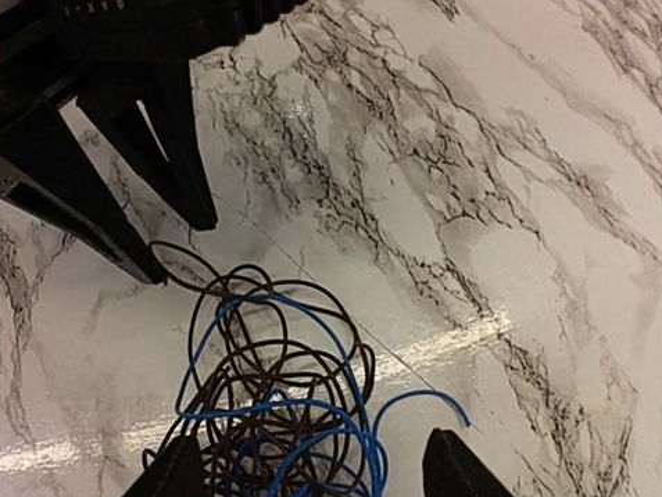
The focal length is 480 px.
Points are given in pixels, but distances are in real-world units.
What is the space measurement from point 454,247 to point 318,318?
2.89 inches

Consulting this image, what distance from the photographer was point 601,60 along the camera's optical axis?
27.1 centimetres

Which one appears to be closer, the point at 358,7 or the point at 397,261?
the point at 397,261

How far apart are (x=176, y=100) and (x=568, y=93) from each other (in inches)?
9.11

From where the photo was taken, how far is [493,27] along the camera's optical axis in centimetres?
27.7

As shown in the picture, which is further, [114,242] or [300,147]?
[300,147]

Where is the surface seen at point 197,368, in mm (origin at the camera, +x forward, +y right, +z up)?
(207, -60, -55)

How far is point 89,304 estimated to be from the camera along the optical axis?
216 millimetres

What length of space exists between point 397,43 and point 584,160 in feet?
0.429

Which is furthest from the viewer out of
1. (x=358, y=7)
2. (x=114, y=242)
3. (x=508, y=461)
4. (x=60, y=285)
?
(x=358, y=7)

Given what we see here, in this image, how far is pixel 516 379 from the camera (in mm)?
206

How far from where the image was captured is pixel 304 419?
7.71 inches

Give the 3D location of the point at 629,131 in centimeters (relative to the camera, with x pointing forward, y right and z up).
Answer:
(25.2, 18.6, 6.9)

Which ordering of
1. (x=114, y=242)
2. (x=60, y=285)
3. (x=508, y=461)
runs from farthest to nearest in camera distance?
(x=60, y=285) > (x=508, y=461) > (x=114, y=242)

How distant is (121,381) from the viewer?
0.204 m

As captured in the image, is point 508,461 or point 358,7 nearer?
point 508,461

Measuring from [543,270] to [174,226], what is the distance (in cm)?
18.5

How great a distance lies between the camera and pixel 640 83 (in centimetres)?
26.6

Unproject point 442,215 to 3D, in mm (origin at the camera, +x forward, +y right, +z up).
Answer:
(233, 55, 16)

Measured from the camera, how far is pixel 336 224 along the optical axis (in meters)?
0.231

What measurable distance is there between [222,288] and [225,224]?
3.2 centimetres

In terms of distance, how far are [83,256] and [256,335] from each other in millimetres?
100

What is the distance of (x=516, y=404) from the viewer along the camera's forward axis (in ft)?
0.664
